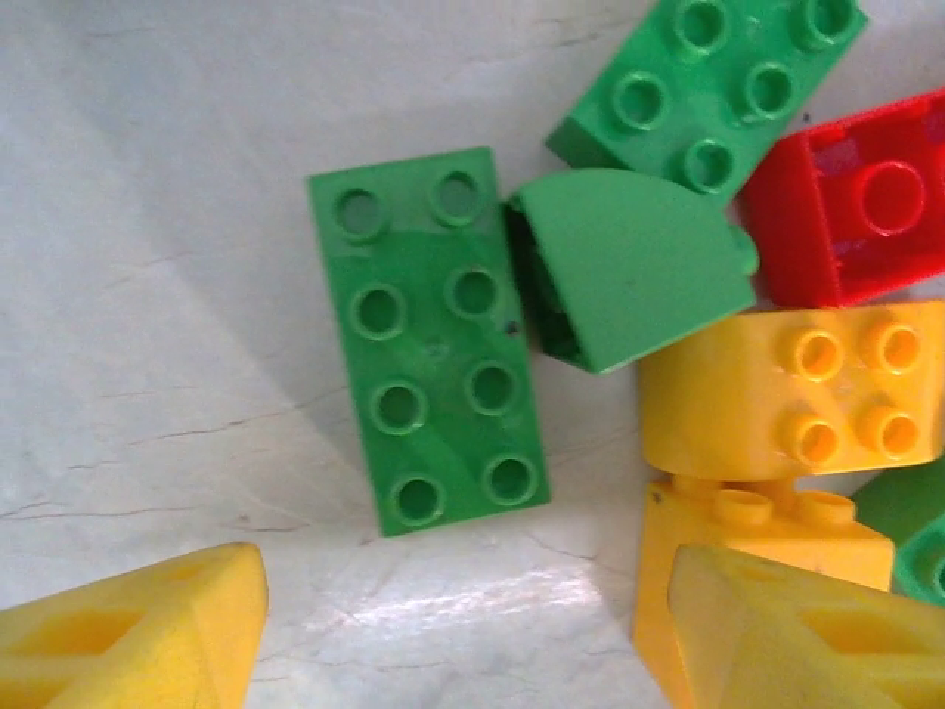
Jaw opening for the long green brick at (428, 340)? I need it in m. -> Around 0.030 m.
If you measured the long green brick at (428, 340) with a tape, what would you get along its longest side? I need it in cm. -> Around 6.1 cm.
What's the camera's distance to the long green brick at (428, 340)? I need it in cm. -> Around 9.6 cm.
